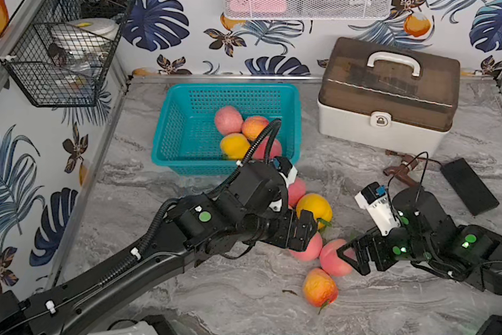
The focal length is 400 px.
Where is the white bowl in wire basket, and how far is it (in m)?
(86, 39), 0.818 m
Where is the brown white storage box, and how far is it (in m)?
(373, 93), 0.932 m
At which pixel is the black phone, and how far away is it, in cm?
(465, 182), 99.8 cm
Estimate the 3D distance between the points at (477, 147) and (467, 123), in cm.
8.7
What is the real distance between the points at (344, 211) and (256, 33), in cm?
55.6
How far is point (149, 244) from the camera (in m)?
0.491
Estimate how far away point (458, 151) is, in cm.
107.9
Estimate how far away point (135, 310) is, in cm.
82.7
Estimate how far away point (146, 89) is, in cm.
121.9
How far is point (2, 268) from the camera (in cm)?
75.9
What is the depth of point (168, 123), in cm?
102.1
